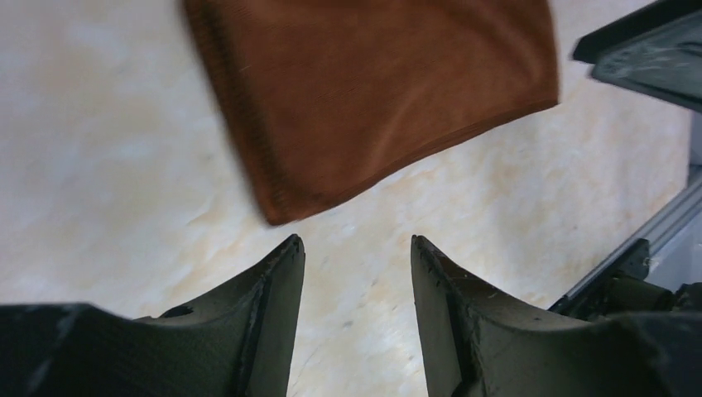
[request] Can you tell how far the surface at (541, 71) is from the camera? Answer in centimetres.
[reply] 33.8 cm
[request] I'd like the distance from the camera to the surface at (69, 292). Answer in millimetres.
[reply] 198 mm
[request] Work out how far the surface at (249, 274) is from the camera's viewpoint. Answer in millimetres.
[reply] 101 mm
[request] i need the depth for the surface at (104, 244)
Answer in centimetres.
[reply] 20.1 cm
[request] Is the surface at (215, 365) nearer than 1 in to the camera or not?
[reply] nope
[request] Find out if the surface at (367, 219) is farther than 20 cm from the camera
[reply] yep
